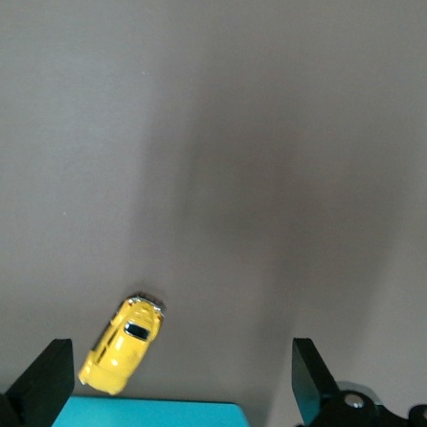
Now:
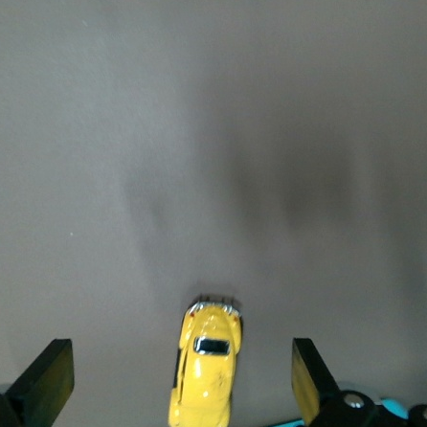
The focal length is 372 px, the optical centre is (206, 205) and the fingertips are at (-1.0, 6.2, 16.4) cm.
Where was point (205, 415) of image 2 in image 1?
[110, 377]
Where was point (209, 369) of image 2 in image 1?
[128, 346]
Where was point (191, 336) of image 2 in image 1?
[124, 319]
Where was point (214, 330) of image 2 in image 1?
[142, 320]
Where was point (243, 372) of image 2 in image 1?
[148, 356]
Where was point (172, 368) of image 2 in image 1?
[97, 335]
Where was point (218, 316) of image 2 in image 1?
[148, 311]
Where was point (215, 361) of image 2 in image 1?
[135, 342]
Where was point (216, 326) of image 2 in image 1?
[144, 318]
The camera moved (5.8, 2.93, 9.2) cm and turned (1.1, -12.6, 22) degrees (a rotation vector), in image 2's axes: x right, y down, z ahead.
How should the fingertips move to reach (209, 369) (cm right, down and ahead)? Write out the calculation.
Match in image 1: (128, 346)
Lens distortion: small
Corrected for the turn = (128, 346) rotated by (-1.1, 12.6, -22) degrees = (268, 357)
Parallax in x = 268 - 209 = 59 px
Pixels from centre = 268 - 206 = 62 px
Depth = (focal length * move right - pixels from centre * move ahead) / parallax = (372 * 5.8 - 62 * 9.2) / 59 = (2157.6 - 570.4) / 59 = 1587.2 / 59 = 26.9 cm
Right of the camera = (x - centre x) * depth / focal length = (209 - 206) * 26.9 / 372 = 0.2 cm
Down from the camera = (y - centre y) * depth / focal length = (369 - 205) * 26.9 / 372 = 11.9 cm
Offset = (right, down, depth) - fingertips = (0.2, 11.9, 26.9) - (-1.0, 6.2, 16.4) = (1.2, 5.7, 10.5) cm
If I closed now, would that point be between the fingertips? no
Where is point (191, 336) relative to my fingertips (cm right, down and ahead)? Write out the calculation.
Match in image 1: (124, 319)
Lens distortion: small
Corrected for the turn = (124, 319) rotated by (-1.1, 12.6, -22) degrees = (254, 332)
Parallax in x = 254 - 191 = 63 px
Pixels from centre = 254 - 206 = 48 px
Depth = (focal length * move right - pixels from centre * move ahead) / parallax = (372 * 5.8 - 48 * 9.2) / 63 = (2157.6 - 441.6) / 63 = 1716 / 63 = 27.2 cm
Right of the camera = (x - centre x) * depth / focal length = (191 - 206) * 27.2 / 372 = -1.1 cm
Down from the camera = (y - centre y) * depth / focal length = (336 - 205) * 27.2 / 372 = 9.6 cm
Offset = (right, down, depth) - fingertips = (-1.1, 9.6, 27.2) - (-1.0, 6.2, 16.4) = (-0.1, 3.4, 10.8) cm
If I closed now, would that point be between the fingertips? no
